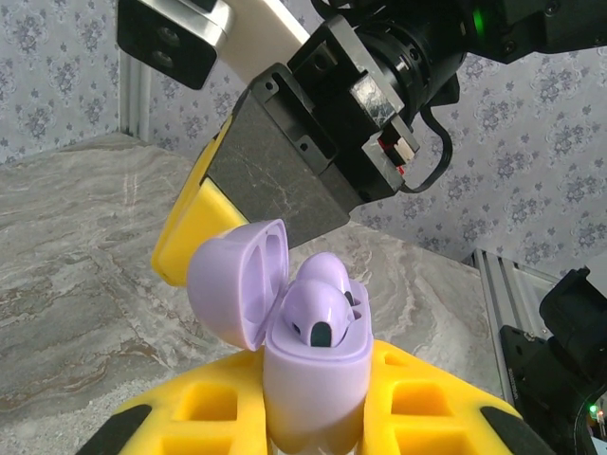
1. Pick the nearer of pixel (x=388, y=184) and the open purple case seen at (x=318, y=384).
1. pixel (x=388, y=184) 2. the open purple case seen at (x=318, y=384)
2. the open purple case seen at (x=318, y=384)
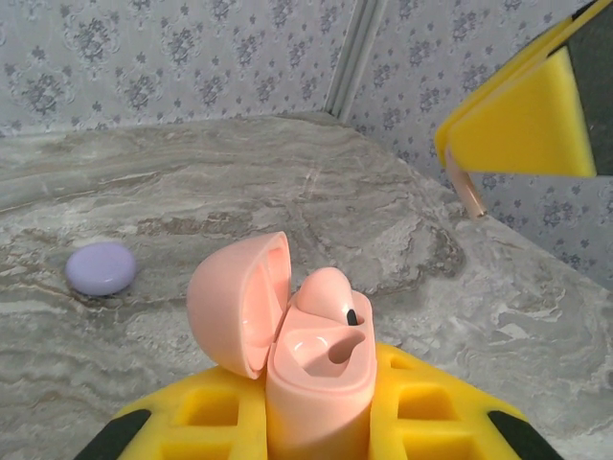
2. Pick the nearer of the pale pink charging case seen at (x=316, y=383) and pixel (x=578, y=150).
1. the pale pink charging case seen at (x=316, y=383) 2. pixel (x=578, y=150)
1. the pale pink charging case seen at (x=316, y=383)
